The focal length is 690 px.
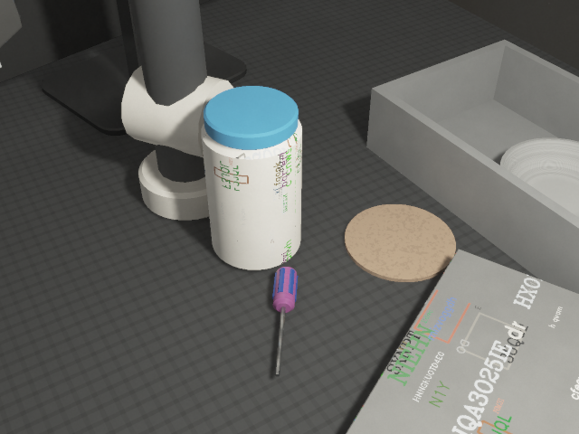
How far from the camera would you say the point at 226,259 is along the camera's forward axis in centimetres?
62.4

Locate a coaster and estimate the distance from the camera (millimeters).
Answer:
[400, 242], 650 millimeters

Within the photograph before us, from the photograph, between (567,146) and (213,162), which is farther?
(567,146)

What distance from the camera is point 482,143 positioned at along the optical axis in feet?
2.54

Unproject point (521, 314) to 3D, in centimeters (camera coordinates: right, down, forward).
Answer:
(18.5, 7.8, 55.2)

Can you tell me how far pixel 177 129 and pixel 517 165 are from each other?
351 millimetres

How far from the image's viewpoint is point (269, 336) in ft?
1.87

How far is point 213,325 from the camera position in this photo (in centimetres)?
58.0

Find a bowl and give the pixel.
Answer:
(574, 176)

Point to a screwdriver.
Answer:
(283, 303)

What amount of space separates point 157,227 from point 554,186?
403mm

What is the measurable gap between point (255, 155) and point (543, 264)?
0.27m

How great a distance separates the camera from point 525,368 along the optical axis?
1.679 feet

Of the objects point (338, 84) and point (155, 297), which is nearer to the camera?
point (155, 297)

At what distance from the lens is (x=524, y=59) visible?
0.78 meters

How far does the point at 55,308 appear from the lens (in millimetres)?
594

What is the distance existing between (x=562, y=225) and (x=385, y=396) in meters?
0.21

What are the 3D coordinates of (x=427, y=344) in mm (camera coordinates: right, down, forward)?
(105, 98, 529)

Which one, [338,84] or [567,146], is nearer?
[567,146]

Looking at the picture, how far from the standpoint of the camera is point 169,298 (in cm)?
60.3

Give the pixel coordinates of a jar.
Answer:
(253,175)
